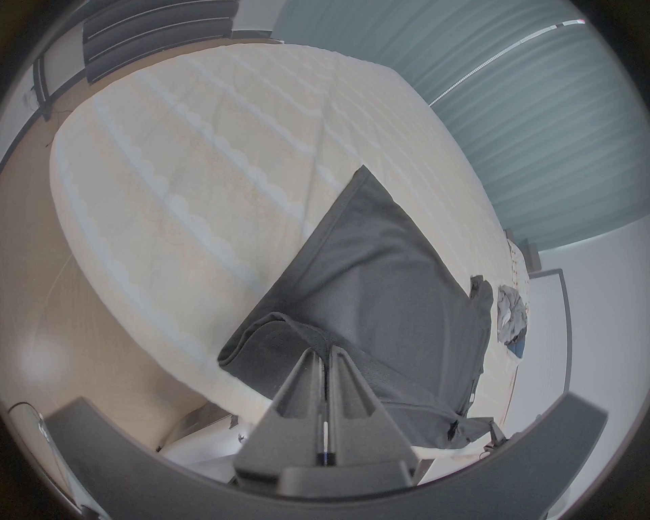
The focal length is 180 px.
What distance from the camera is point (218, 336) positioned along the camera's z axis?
12.4cm

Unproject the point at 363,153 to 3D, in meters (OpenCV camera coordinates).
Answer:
(0.063, -0.171, 0.252)

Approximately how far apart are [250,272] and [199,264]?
4.3 cm

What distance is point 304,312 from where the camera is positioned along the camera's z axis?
156 millimetres

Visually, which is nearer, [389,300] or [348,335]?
[348,335]

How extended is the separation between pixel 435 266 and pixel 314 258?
0.229 meters

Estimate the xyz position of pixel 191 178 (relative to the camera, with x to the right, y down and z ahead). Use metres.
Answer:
(-0.122, -0.075, 0.130)

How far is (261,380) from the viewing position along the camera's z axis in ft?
0.402

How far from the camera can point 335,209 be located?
0.641 feet

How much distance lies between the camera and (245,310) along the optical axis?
0.138 m

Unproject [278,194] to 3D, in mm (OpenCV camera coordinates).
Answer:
(-46, -67, 170)

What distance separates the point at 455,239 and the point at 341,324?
372mm

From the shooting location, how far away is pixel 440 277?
0.277 m

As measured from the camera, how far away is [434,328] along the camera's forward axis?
0.815 ft

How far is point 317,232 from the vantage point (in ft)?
0.593

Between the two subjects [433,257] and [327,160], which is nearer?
[327,160]

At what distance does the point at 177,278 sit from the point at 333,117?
0.310 m

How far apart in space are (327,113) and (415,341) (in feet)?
1.246

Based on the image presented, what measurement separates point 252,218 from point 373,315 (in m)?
0.165

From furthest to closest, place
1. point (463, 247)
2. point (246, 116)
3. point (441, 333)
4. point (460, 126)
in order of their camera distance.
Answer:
point (460, 126) → point (463, 247) → point (441, 333) → point (246, 116)

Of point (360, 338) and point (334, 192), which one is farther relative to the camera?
point (334, 192)

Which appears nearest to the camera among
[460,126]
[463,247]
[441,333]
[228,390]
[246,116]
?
[228,390]

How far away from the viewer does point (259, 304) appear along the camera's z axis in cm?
14.0
